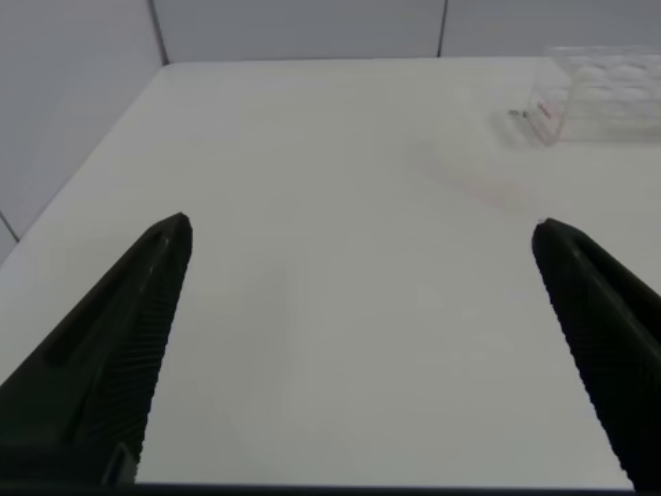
How far is the surface at (66, 128) away from the surface at (192, 37), in inches?
Answer: 11.2
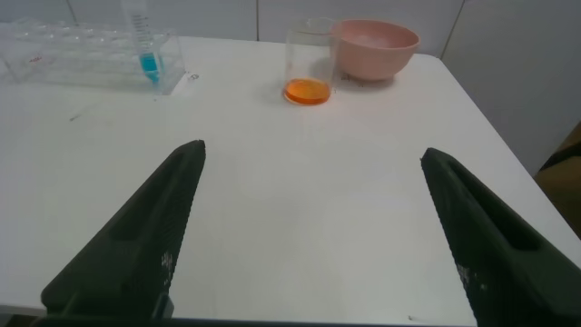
How far is the surface at (24, 260) away from the surface at (20, 228), in inches?
Answer: 1.5
